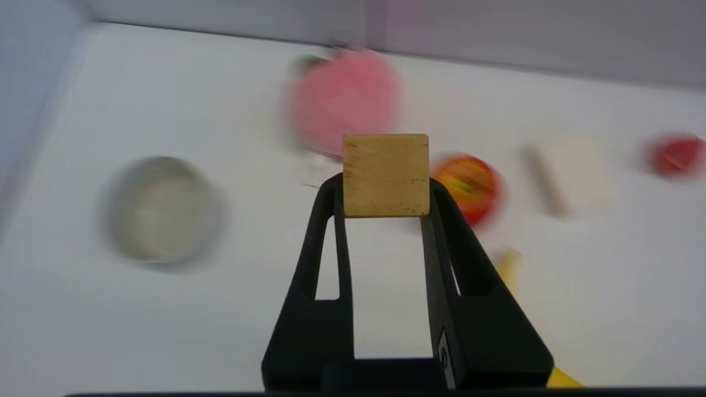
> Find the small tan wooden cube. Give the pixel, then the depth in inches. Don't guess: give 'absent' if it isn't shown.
<385, 174>, 4 inches
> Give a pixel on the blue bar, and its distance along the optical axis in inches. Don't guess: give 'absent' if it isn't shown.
absent
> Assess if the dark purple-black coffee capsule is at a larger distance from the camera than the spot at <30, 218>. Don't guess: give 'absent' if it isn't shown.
absent
